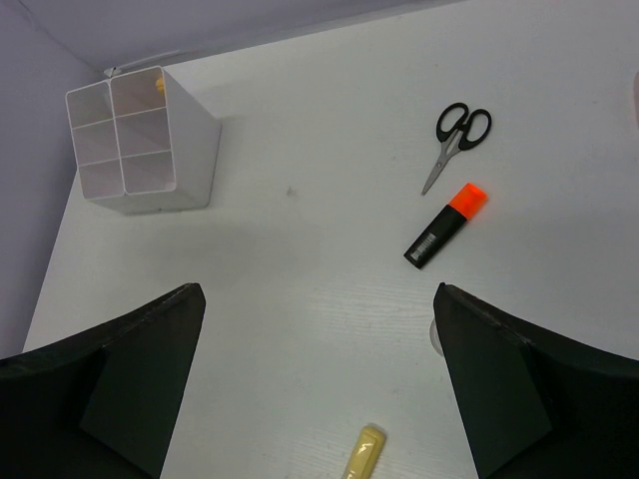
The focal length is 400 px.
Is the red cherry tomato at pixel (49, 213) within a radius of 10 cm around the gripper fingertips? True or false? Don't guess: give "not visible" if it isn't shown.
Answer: not visible
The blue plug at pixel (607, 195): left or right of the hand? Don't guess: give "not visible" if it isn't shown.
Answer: not visible
Robot, is the yellow stick at pixel (361, 454) under 70 cm from your finger tips? True or false? Don't guess: give "not visible" if it isn't shown.
Answer: true
Tell me the sideways offset of the orange-black marker at pixel (445, 226) relative to the end effector. Don't guess: give "not visible" if it isn't shown.
Answer: right by 13.5 cm
